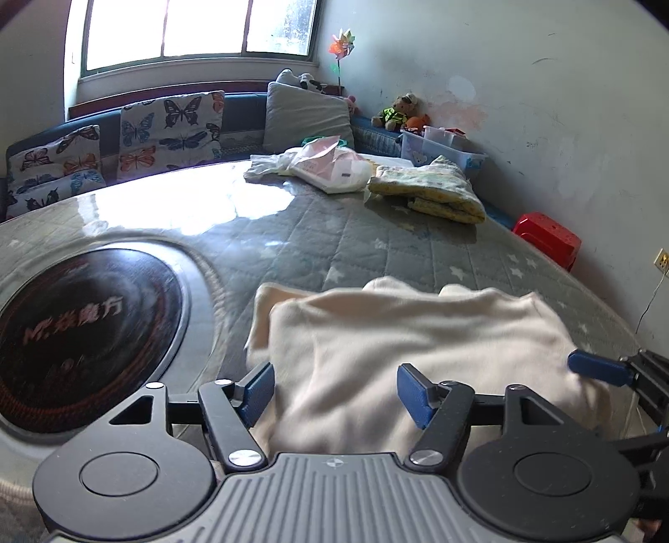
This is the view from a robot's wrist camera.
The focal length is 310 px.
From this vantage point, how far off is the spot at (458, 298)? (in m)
0.252m
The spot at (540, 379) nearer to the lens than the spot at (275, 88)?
yep
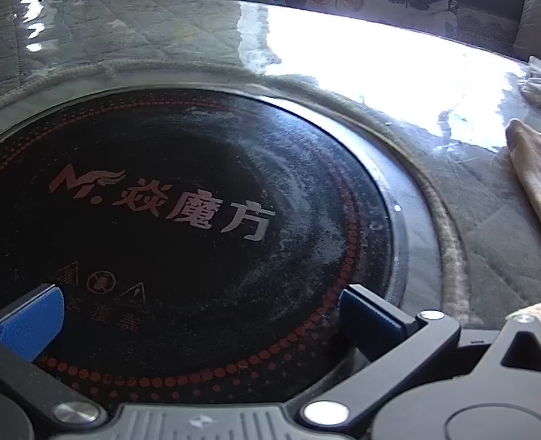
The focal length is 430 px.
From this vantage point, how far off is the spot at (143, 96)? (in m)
0.271m
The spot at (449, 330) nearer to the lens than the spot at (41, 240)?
yep
